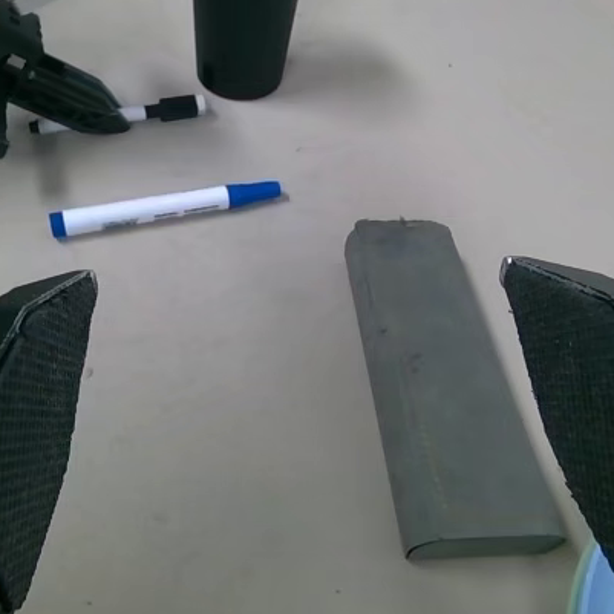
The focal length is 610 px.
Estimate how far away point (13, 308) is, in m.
0.078
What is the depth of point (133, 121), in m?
0.394
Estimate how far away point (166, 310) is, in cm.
29.4
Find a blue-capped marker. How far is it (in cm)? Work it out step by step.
Position in the image: (124, 213)
Opposite edges: (51, 226), (281, 188)
Span in the image = √((281 - 51)² + (226 - 188)²) = 233 px
Actual span ≈ 12.6 cm
Distance = focal length × actual span / span in the image = 610 × 12.6 / 233 = 33.0 cm
